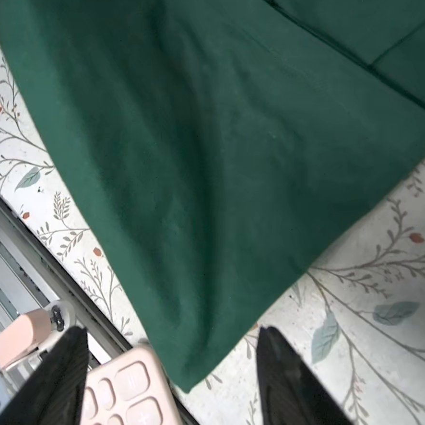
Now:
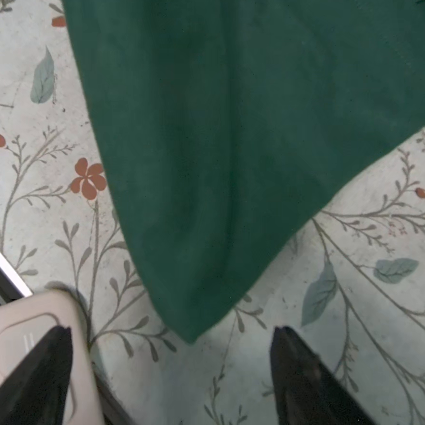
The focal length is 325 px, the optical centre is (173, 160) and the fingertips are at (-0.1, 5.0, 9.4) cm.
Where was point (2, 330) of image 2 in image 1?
[117, 372]
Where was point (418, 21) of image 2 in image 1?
[375, 84]
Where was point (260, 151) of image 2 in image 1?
[240, 244]
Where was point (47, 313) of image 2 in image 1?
[138, 361]
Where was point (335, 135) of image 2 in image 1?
[306, 212]
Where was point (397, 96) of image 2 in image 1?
[365, 160]
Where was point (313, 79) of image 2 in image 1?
[286, 165]
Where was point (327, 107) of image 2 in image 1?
[301, 186]
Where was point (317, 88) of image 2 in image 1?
[290, 173]
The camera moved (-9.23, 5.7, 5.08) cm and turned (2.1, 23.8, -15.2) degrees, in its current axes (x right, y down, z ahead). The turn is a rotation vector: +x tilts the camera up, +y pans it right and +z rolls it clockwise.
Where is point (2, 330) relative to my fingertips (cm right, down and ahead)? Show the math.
In image 1: (117, 372)
Lens distortion: small
Corrected for the turn = (117, 372) rotated by (-2.1, -23.8, 15.2) degrees = (-122, 393)
Disparity in x = -122 − 2 = -124 px
Pixels from centre = -122 − 173 = -295 px
Depth = (focal length × move right − pixels from centre × move ahead) / disparity = (325 × (-9.23) − (-295) × 5.08) / (-124) = (-2999.75 − (-1498.6)) / (-124) = -1501.15 / (-124) = 12.1 cm
Right of the camera ≈ -6.4 cm
Down from the camera ≈ 6.0 cm
Offset = (right, down, depth) − fingertips = (-6.4, 6.0, 12.1) − (-0.1, 5.0, 9.4) = (-6.3, 1.0, 2.7) cm
Between the fingers? no
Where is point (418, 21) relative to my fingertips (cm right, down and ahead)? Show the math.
In image 1: (375, 84)
Lens distortion: small
Corrected for the turn = (375, 84) rotated by (-2.1, -23.8, 15.2) degrees = (229, 138)
Disparity in x = 229 − 418 = -189 px
Pixels from centre = 229 − 173 = 56 px
Depth = (focal length × move right − pixels from centre × move ahead) / disparity = (325 × (-9.23) − 56 × 5.08) / (-189) = (-2999.75 − 284.48) / (-189) = -3284.23 / (-189) = 17.4 cm
Right of the camera ≈ 13.2 cm
Down from the camera ≈ -7.0 cm
Offset = (right, down, depth) − fingertips = (13.2, -7.0, 17.4) − (-0.1, 5.0, 9.4) = (13.3, -12.0, 8.0) cm
Between the fingers? no
